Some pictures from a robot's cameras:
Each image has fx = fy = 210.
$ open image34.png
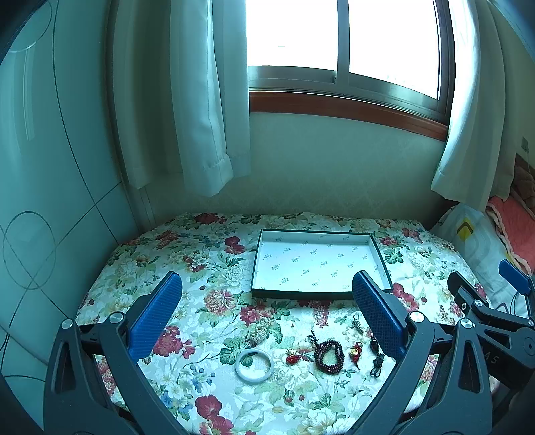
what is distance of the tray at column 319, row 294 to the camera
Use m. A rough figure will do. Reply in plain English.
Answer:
Close to 0.41 m.
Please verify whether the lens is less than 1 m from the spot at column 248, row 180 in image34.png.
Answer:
Yes
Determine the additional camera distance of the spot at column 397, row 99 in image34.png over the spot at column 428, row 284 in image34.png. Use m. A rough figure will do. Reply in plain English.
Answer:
0.19 m behind.
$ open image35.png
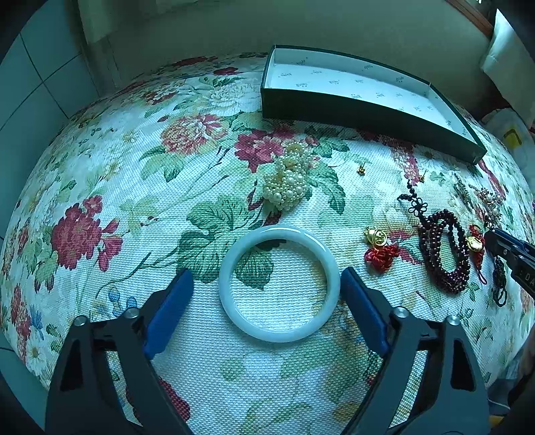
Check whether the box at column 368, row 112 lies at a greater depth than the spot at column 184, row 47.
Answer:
No
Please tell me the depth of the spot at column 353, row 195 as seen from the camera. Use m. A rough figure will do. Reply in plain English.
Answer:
I'd say 0.15 m.
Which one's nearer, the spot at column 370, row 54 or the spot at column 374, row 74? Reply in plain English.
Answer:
The spot at column 374, row 74 is nearer the lens.
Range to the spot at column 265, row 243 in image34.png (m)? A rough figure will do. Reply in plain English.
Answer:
The spot at column 265, row 243 in image34.png sits about 0.58 m away.
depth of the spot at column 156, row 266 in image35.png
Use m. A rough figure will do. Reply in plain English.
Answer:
Looks like 0.12 m.
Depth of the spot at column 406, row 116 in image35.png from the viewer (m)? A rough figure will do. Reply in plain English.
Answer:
That's 0.16 m.
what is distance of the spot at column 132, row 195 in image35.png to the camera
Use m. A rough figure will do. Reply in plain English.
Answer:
Close to 0.15 m.
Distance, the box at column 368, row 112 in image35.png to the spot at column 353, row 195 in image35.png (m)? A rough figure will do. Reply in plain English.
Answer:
About 0.10 m, straight-line.
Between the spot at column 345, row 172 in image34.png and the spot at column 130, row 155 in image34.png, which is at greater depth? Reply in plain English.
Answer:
Looks like the spot at column 345, row 172 in image34.png.
